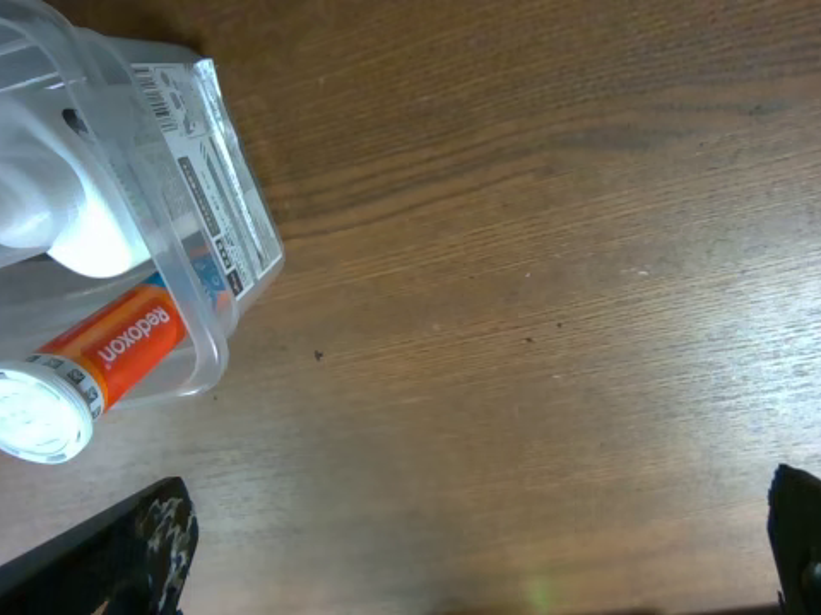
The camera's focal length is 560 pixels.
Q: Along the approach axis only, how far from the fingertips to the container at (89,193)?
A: Roughly 98 millimeters.
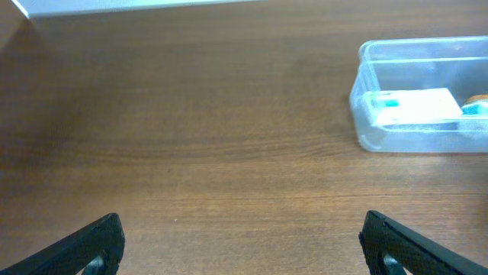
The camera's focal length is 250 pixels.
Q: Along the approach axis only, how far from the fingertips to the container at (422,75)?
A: Roughly 317 millimeters.
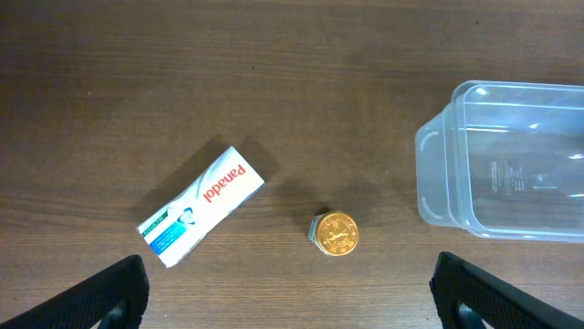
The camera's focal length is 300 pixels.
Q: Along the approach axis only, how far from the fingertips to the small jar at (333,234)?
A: Roughly 143 millimeters.
